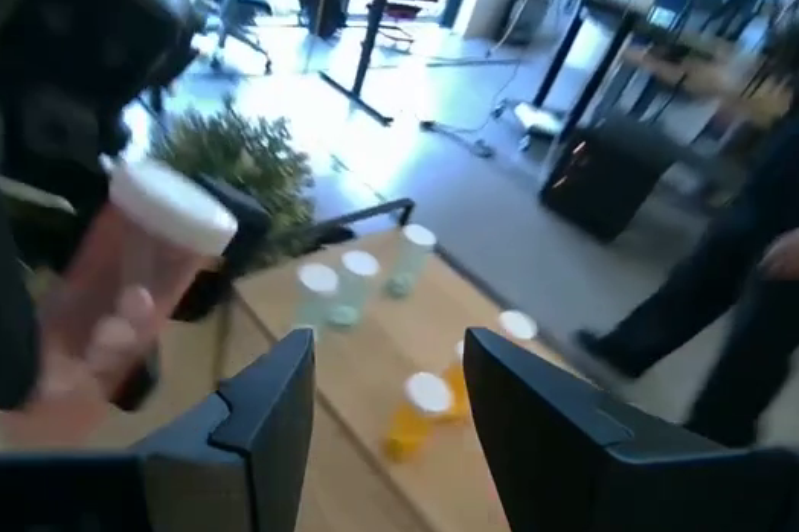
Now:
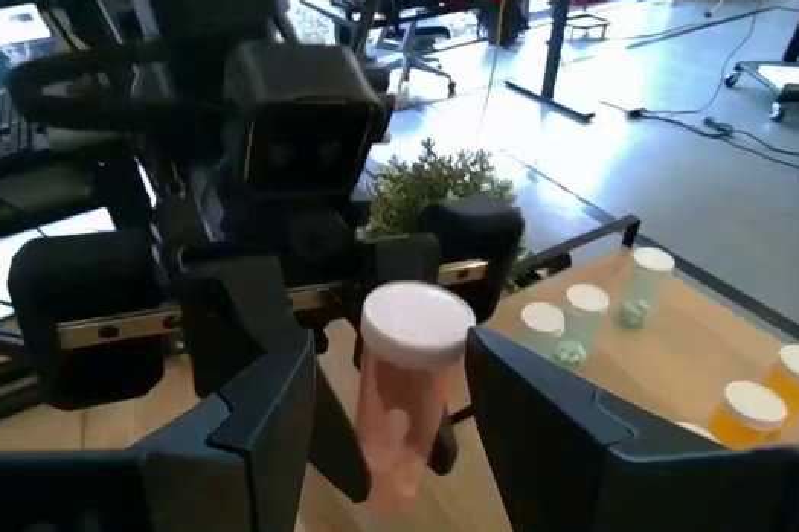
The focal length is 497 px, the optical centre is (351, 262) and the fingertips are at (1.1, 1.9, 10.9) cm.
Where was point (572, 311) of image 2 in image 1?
[345, 274]
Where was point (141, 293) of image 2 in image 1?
out of view
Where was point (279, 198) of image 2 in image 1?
[21, 68]
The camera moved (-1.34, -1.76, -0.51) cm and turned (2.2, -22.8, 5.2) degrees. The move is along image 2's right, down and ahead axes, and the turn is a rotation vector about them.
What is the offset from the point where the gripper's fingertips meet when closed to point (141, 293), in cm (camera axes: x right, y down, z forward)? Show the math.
Match in image 1: out of view, so can't triangulate
Estimated depth: about 16.1 cm
Right of the camera = (x - centre x) * depth / focal length = (141 - 351) * 16.1 / 497 = -6.8 cm
Down from the camera = (y - centre y) * depth / focal length = (293 - 262) * 16.1 / 497 = 1.0 cm
Offset = (right, down, depth) - fingertips = (-6.8, 1.0, 16.1) - (1.1, 1.9, 10.9) = (-7.9, -0.9, 5.2) cm
Between the fingers? no
